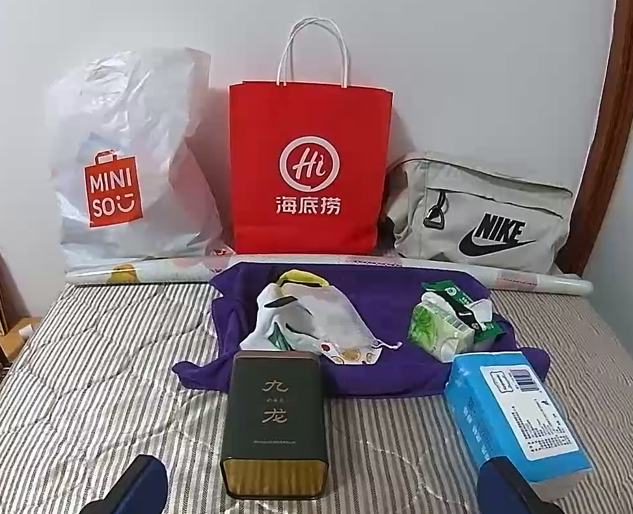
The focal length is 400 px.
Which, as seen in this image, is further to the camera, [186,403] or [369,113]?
[369,113]

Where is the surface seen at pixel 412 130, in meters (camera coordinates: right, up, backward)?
(0.167, 0.233, -0.678)

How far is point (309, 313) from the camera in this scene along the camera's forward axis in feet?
1.436

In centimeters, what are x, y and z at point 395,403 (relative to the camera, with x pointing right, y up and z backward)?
(8.2, -15.0, -38.7)

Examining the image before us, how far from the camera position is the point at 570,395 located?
0.409 meters

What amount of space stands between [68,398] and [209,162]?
0.410 meters

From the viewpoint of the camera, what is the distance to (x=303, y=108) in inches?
21.11

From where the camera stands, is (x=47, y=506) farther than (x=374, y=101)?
No

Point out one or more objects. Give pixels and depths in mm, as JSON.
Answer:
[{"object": "mattress", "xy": [121, 391], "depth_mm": 374}, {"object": "purple cloth", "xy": [381, 287], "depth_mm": 558}, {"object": "soft pouches", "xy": [309, 320], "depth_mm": 440}]

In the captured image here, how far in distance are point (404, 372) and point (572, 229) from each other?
0.657 meters

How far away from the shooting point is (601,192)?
700 mm

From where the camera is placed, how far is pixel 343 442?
1.115ft

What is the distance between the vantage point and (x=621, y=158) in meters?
0.646

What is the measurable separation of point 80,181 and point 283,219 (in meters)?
0.314

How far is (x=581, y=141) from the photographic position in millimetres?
695

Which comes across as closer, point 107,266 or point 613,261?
point 107,266

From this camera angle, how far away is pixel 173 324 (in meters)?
0.479

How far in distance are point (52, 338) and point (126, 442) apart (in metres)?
0.221
